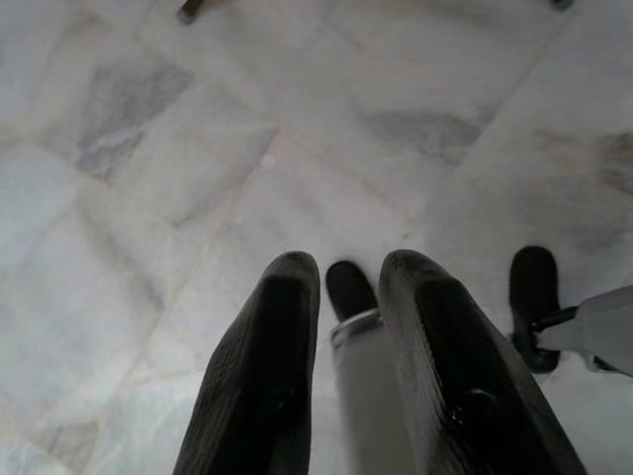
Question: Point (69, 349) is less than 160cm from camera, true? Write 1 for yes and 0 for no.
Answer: 1

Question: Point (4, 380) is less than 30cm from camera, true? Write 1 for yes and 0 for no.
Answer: 0

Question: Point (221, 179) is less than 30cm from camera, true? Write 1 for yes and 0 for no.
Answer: 0

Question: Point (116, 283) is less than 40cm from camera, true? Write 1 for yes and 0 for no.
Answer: 0

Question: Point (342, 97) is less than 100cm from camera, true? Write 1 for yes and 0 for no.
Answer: 1

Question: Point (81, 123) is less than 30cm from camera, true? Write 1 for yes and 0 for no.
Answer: 0

